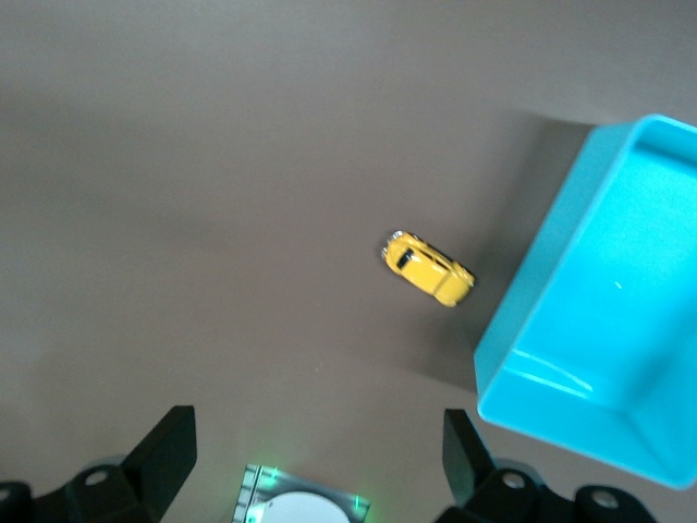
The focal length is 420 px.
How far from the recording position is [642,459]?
0.458 meters

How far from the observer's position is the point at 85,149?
489 millimetres

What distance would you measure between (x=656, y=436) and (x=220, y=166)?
0.576m

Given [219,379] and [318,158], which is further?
[219,379]

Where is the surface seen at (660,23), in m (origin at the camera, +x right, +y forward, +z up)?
(0.288, 0.389, 0.223)

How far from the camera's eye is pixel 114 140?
481 mm

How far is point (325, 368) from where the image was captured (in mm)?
555

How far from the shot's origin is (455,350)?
0.526 metres

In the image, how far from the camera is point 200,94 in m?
0.454

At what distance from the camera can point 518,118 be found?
1.407 ft

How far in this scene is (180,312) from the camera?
0.549m

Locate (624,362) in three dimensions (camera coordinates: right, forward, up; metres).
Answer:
(0.331, 0.505, -0.120)

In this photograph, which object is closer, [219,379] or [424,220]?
[424,220]

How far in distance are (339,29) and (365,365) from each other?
38.9cm

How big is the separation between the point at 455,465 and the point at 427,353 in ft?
1.354

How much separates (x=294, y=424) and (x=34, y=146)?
0.480m

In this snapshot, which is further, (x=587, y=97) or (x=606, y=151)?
(x=587, y=97)

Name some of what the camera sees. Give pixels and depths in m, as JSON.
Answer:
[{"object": "bin", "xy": [523, 359], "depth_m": 0.521}, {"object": "car", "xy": [429, 268], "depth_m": 0.460}]
